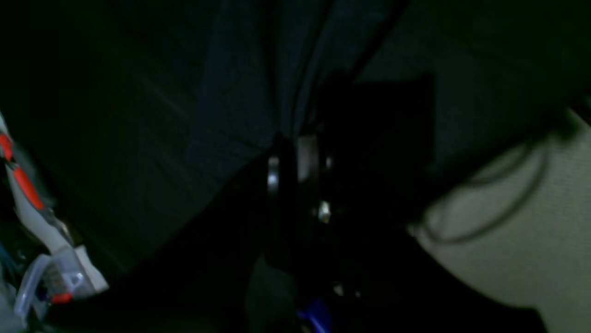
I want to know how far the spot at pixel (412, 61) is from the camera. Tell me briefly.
The spot at pixel (412, 61) has a depth from the camera of 11.6cm.
